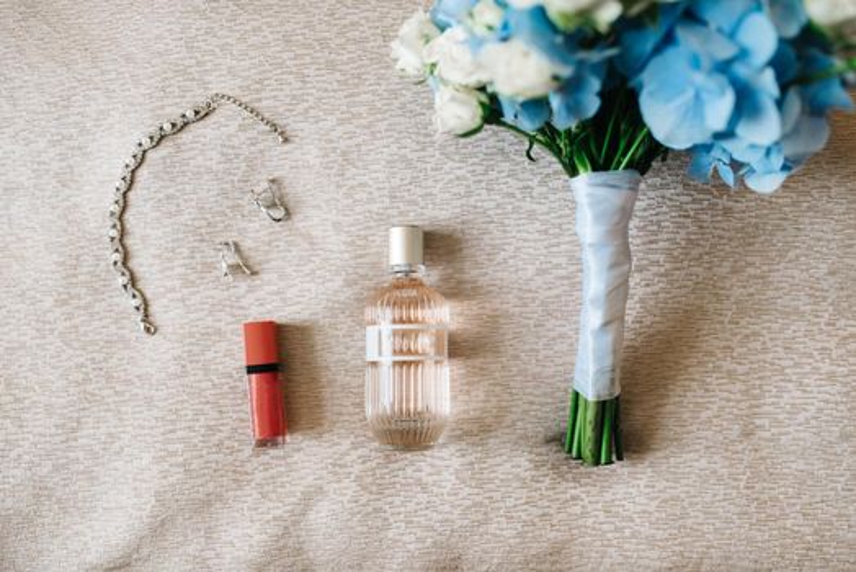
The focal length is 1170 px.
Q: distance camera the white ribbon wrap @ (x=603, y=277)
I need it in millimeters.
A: About 743 millimeters
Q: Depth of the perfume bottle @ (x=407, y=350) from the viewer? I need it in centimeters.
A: About 77.0 centimeters
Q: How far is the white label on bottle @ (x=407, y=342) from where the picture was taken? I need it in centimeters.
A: About 77.0 centimeters
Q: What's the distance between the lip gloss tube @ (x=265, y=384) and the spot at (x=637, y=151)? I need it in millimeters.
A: About 285 millimeters
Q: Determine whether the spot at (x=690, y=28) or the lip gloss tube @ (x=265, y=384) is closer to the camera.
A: The spot at (x=690, y=28)
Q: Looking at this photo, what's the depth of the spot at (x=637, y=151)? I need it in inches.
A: About 28.6 inches
